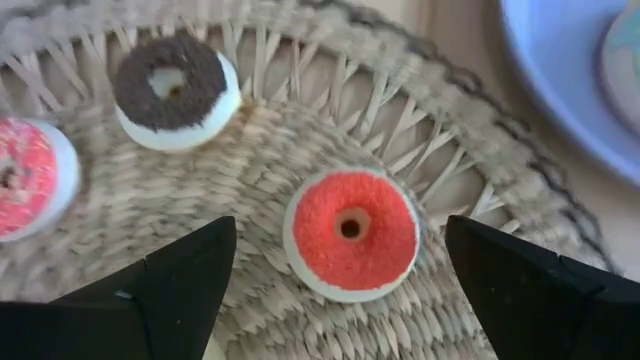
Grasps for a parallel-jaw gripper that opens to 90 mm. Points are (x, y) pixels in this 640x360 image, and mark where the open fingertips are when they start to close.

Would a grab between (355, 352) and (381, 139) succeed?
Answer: Yes

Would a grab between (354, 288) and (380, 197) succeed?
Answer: No

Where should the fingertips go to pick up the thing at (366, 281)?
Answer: [[311, 155], [385, 323]]

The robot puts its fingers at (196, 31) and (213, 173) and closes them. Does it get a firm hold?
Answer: Yes

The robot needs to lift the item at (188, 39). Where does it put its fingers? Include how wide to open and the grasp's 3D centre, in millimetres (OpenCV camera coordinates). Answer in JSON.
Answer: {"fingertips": [[114, 157], [251, 55]], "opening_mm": 72, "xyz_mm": [-57, -32, 139]}

